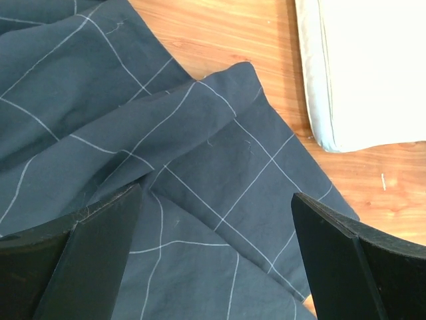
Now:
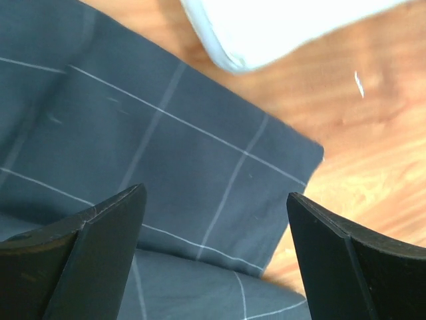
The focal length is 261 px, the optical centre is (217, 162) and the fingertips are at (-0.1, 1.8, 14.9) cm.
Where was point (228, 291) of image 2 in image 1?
[287, 305]
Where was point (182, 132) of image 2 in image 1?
[280, 178]
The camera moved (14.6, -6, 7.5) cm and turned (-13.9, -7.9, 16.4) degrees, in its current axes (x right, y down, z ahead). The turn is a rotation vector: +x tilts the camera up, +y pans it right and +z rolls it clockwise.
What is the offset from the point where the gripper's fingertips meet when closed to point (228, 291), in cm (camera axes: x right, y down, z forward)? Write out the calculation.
Match in image 1: (287, 305)
Lens distortion: small
Corrected for the turn = (287, 305) rotated by (13.9, 7.9, -16.4) degrees = (347, 208)
Parallax in x = 347 - 228 = 119 px
Pixels from centre = 347 - 217 = 130 px
Depth = (focal length * move right - pixels from centre * move ahead) / parallax = (261 * 14.6 - 130 * 7.5) / 119 = (3810.6 - 975) / 119 = 2835.6 / 119 = 23.8 cm
Right of the camera = (x - centre x) * depth / focal length = (228 - 217) * 23.8 / 261 = 1.0 cm
Down from the camera = (y - centre y) * depth / focal length = (291 - 162) * 23.8 / 261 = 11.8 cm
From the fingertips = (right, down, depth) - fingertips = (1.0, 11.8, 23.8) - (-0.1, 1.8, 14.9) = (1.1, 10.0, 8.9) cm
Would the fingertips close on that exact spot? no
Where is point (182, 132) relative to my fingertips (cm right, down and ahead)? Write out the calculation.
Match in image 1: (280, 178)
Lens distortion: small
Corrected for the turn = (280, 178) rotated by (13.9, 7.9, -16.4) degrees = (314, 89)
Parallax in x = 314 - 182 = 132 px
Pixels from centre = 314 - 217 = 97 px
Depth = (focal length * move right - pixels from centre * move ahead) / parallax = (261 * 14.6 - 97 * 7.5) / 132 = (3810.6 - 727.5) / 132 = 3083.1 / 132 = 23.4 cm
Right of the camera = (x - centre x) * depth / focal length = (182 - 217) * 23.4 / 261 = -3.1 cm
Down from the camera = (y - centre y) * depth / focal length = (132 - 162) * 23.4 / 261 = -2.7 cm
From the fingertips = (right, down, depth) - fingertips = (-3.1, -2.7, 23.4) - (-0.1, 1.8, 14.9) = (-3.0, -4.5, 8.5) cm
Would the fingertips close on that exact spot? no
